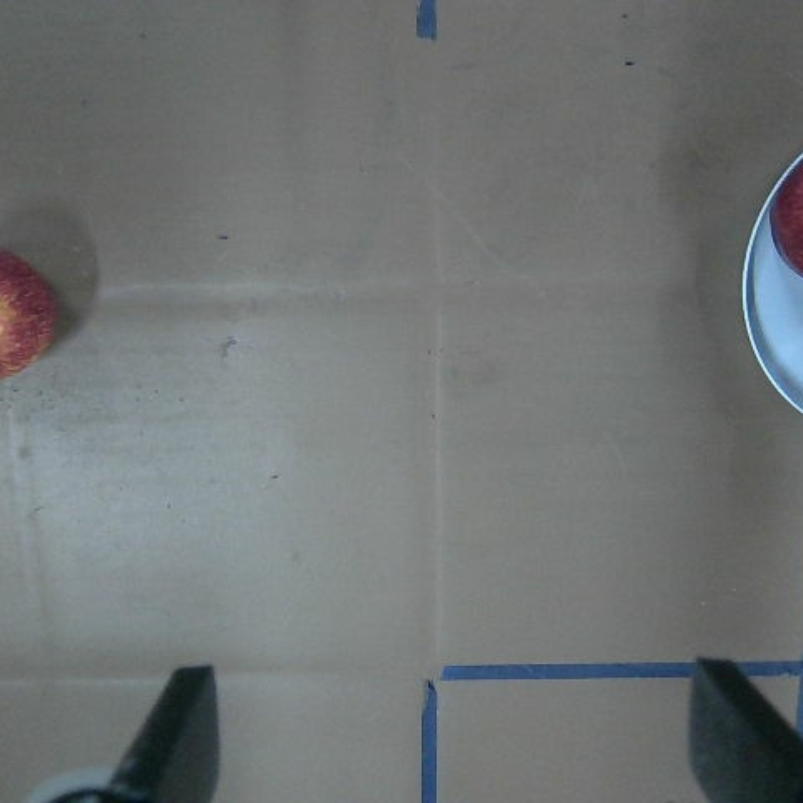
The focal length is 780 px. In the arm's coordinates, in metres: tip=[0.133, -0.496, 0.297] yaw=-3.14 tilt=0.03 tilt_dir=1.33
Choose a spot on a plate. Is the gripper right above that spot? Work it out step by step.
Plate: pixel (795, 317)
Spot straight below the gripper: (419, 437)
Gap right in the image ≈ 0.212 m
Gap up in the image ≈ 0.067 m
Image right, in the arm's axes = (cos(yaw), sin(yaw)) = (cos(-3.14), sin(-3.14)) = (-1.000, -0.002)
Image up, in the arm's axes = (-sin(yaw), cos(yaw)) = (0.002, -1.000)
Move = gap right × image right + gap up × image up = 0.212 × (-1.000, -0.002) + 0.067 × (0.002, -1.000) = (-0.212, -0.067) m
New position = tip + move = (0.133, -0.496) + (-0.212, -0.067) = (-0.079, -0.563) m
Length of the move = √((-0.212)² + (-0.067)²) = 0.222 m
Lined up (within 0.02 m)? 0.222 ≥ 0.02, so no
